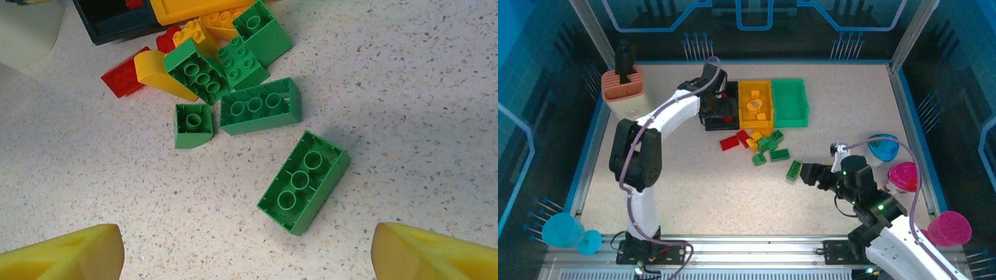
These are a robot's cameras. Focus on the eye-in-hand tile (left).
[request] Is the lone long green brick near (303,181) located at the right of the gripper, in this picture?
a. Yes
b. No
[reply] a.
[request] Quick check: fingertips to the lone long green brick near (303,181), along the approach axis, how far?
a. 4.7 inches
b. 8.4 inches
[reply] a.
